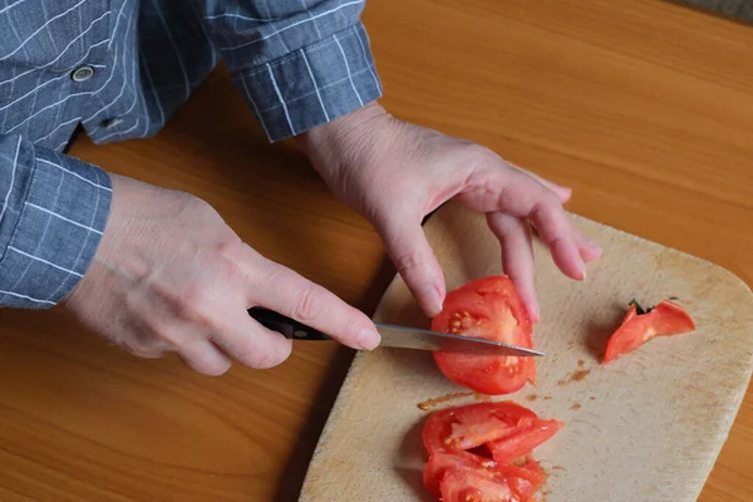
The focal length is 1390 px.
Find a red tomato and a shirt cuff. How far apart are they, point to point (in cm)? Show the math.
Red tomato: pixel (488, 324), depth ≈ 83.9 cm
Shirt cuff: pixel (311, 84), depth ≈ 88.9 cm
Difference across the image ≈ 18.6 cm
Depth difference = 88.9 - 83.9 = 5.0 cm
Straight-line distance = √(difference across the image² + depth difference²) = √(18.6² + 5.0²) = 19.3 cm
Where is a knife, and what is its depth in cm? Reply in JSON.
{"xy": [394, 336], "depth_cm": 82.7}
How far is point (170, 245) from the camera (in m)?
0.782
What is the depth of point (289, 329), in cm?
81.1
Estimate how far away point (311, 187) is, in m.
0.940
